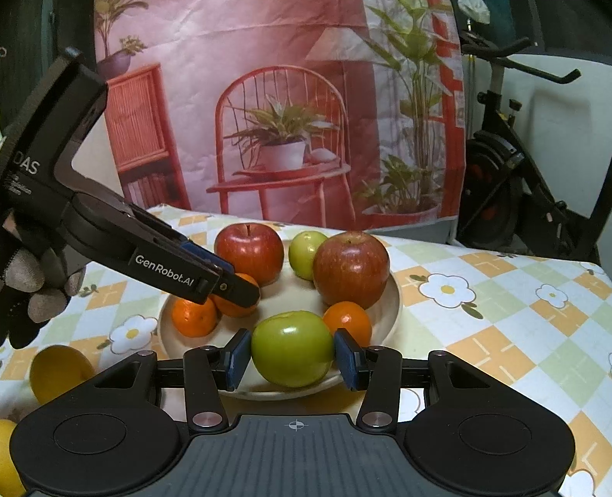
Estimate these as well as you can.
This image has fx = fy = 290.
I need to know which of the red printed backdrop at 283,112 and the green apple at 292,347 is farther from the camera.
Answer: red printed backdrop
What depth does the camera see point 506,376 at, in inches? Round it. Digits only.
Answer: 6
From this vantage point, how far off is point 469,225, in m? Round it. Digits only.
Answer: 1.13
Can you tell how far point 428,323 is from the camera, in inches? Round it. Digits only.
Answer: 8
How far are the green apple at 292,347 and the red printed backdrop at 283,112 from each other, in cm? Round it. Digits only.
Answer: 81
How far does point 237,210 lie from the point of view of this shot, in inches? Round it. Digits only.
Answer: 35
